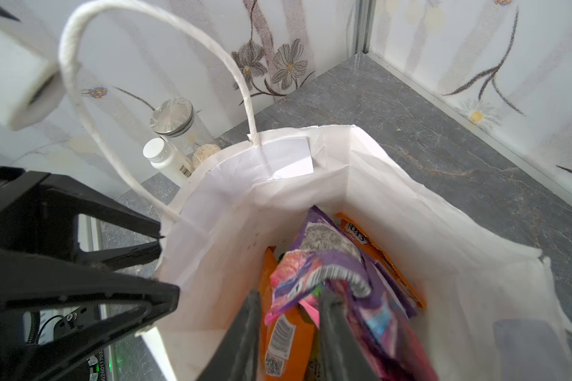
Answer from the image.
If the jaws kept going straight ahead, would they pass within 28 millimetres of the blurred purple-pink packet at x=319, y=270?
No.

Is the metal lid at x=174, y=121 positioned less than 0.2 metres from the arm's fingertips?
No.

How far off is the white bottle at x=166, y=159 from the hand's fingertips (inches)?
15.1 inches.

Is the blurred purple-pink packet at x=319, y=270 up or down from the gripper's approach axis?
Down.

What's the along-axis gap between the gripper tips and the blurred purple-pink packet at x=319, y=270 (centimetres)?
5.6 centimetres.

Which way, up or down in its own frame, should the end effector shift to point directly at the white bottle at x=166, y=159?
Down.

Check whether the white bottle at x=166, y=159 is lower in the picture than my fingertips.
No.

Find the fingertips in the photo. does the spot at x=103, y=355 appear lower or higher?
Lower.

